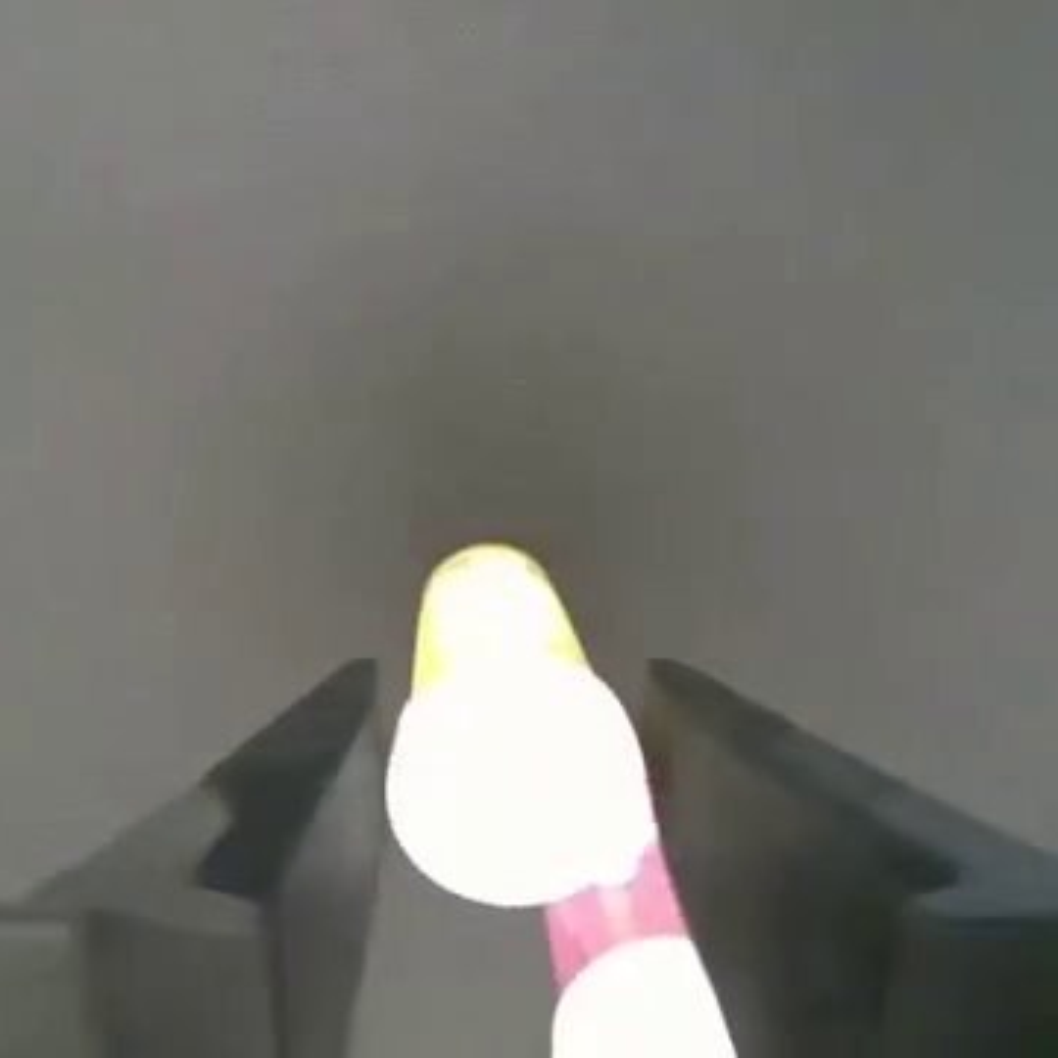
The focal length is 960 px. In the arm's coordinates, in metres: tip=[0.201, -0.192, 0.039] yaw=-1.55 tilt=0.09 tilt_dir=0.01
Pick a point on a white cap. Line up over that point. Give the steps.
White cap: pixel (509, 750)
Going straight down, the gripper lands at: (504, 703)
Gap right in the image ≈ 0.000 m
Gap up in the image ≈ 0.002 m
Image right, in the arm's axes = (cos(yaw), sin(yaw)) = (cos(-1.55), sin(-1.55)) = (0.021, -1.000)
Image up, in the arm's axes = (-sin(yaw), cos(yaw)) = (1.000, 0.021)
Move = gap right * image right + gap up * image up = 0.000 * (0.021, -1.000) + 0.002 * (1.000, 0.021) = (0.002, 0.000) m
Goal = tip + move = (0.201, -0.192) + (0.002, 0.000) = (0.203, -0.192) m
Distance to move = sqrt(0.002^2 + 0.000^2) = 0.002 m
Lined up before the move (within 0.02 m)? 0.002 < 0.02, so yes
